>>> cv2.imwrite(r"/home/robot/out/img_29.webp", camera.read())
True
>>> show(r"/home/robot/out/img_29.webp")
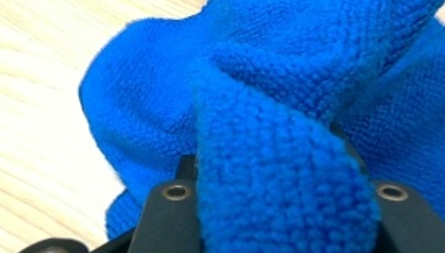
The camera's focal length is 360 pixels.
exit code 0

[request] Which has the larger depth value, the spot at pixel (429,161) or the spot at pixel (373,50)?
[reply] The spot at pixel (429,161), I'd say.
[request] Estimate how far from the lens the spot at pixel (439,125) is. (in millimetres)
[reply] Roughly 113 mm.
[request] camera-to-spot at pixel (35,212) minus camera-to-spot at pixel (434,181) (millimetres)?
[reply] The gap is 30 mm.
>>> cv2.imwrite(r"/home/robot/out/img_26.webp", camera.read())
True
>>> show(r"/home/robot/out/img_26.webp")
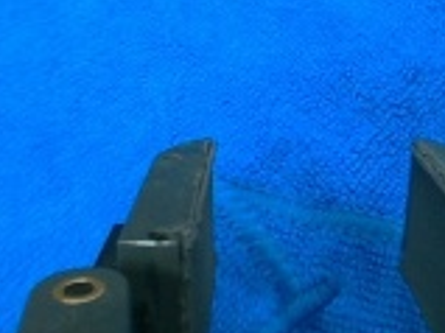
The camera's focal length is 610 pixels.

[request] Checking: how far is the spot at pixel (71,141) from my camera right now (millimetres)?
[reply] The depth is 150 mm.
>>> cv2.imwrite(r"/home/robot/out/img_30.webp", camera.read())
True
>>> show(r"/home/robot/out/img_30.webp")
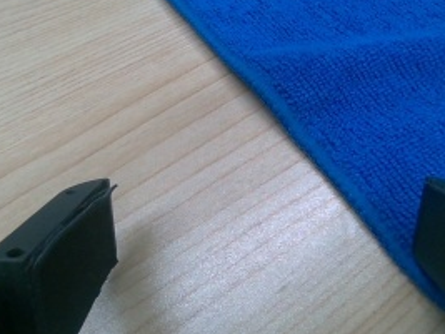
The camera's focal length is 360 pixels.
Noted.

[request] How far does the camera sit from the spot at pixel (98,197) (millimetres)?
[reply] The camera is 81 mm from the spot at pixel (98,197).
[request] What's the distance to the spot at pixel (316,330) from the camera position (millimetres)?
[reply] The spot at pixel (316,330) sits about 93 mm away.
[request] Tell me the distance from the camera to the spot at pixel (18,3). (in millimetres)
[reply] Its depth is about 167 mm.
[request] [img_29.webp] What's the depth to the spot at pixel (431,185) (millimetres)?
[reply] Maybe 104 mm.
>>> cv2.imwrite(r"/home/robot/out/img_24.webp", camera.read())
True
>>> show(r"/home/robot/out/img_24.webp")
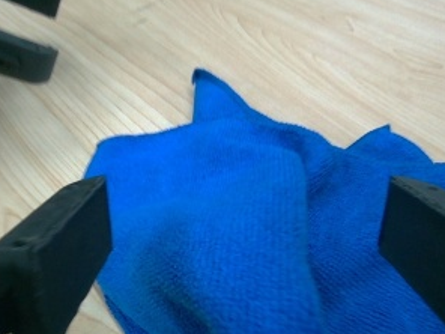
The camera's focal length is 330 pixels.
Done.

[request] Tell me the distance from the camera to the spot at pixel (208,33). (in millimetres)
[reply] Around 282 mm.
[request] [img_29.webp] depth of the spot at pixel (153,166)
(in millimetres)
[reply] About 119 mm from the camera.
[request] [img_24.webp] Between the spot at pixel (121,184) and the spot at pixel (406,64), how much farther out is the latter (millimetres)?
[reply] That's about 61 mm.
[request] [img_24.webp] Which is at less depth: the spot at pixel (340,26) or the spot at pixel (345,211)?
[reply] The spot at pixel (345,211).
